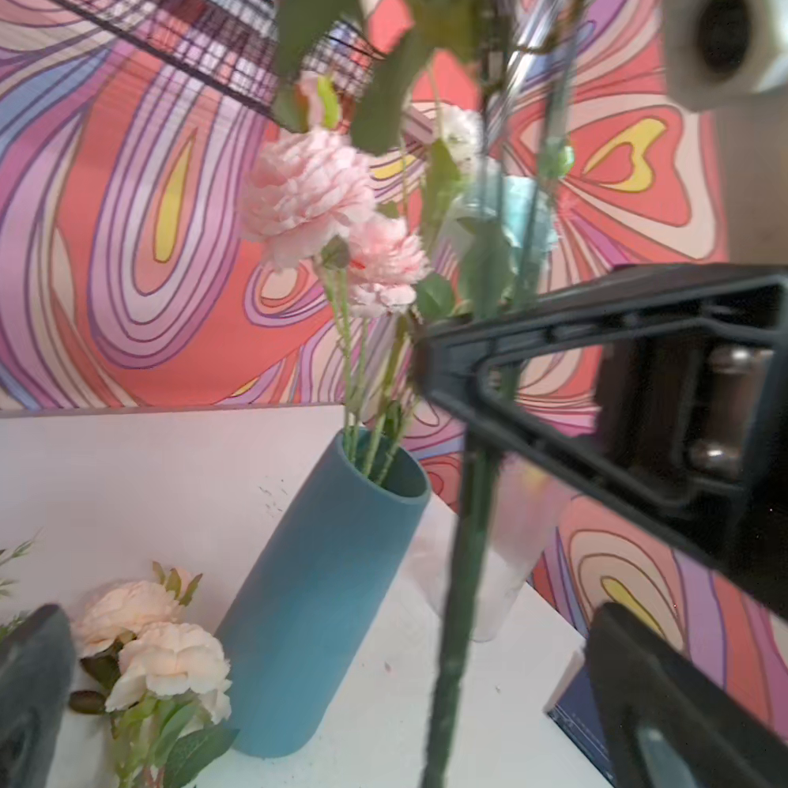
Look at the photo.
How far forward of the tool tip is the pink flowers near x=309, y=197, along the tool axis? 19.5cm
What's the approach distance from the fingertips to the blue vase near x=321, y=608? 16.2cm
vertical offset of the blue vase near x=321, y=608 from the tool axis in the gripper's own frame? down by 20.3cm
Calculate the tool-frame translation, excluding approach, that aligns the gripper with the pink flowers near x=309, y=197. left by 0.7cm / up by 2.8cm
